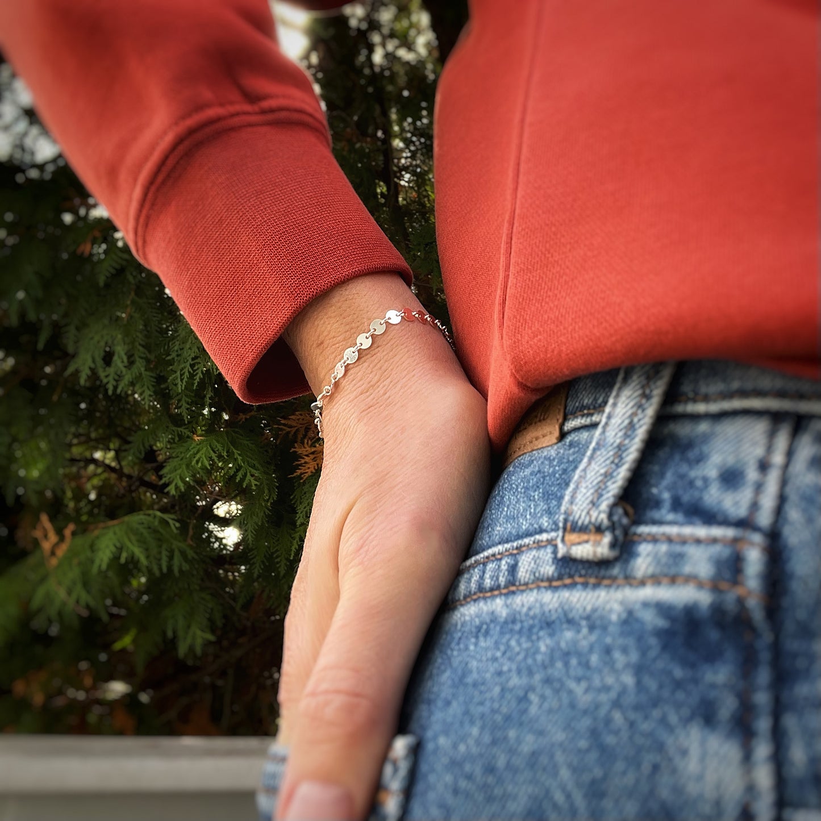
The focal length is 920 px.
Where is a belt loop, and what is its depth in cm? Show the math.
Position in the image: (611, 466)
Edges: (576, 557), (652, 363)
Span in the image = sqrt((652 - 576)**2 + (557 - 363)**2) = 208 px
True span ~ 5.5 cm
Distance from the camera = focal length * true span / span in the image = 920 * 5.5 / 208 = 24.3 cm
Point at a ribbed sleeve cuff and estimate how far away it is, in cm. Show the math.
Position in the image: (258, 243)
Edges: (253, 400), (263, 115)
Span in the image = sqrt((263 - 253)**2 + (400 - 115)**2) = 285 px
True span ~ 10.0 cm
Distance from the camera = focal length * true span / span in the image = 920 * 10.0 / 285 = 32.3 cm
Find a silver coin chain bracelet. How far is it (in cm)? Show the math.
Position in the image: (366, 344)
Edges: (310, 406), (425, 311)
Span in the image = sqrt((425 - 310)**2 + (406 - 311)**2) = 149 px
True span ~ 5.3 cm
Distance from the camera = focal length * true span / span in the image = 920 * 5.3 / 149 = 32.7 cm
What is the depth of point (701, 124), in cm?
23.0
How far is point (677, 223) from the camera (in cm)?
23.1
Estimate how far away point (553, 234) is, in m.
0.257
